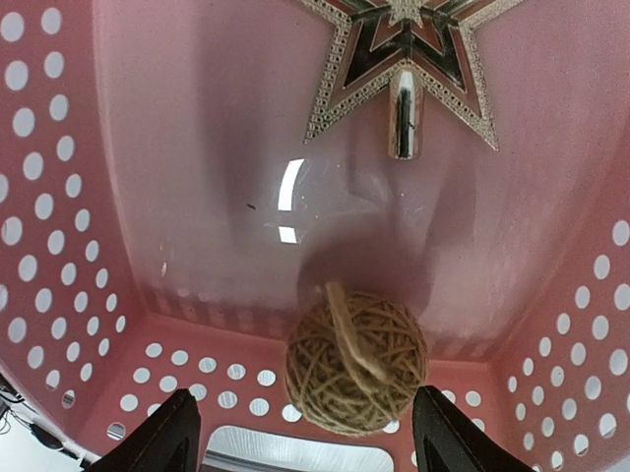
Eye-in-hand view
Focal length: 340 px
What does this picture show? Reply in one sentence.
A pink basket with round holes in its sides holds a shiny star ornament and a ball of twine, with dark gripper fingertips at the bottom edge.
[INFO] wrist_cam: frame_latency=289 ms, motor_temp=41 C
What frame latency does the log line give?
289 ms
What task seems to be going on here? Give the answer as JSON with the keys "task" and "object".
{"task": "picking up or placing an object in a basket", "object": "ball of twine"}
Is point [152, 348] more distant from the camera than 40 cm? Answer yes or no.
No
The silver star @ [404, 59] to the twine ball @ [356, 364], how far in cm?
9.7
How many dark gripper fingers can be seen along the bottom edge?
Two fingers
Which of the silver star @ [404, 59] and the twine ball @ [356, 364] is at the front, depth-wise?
silver star
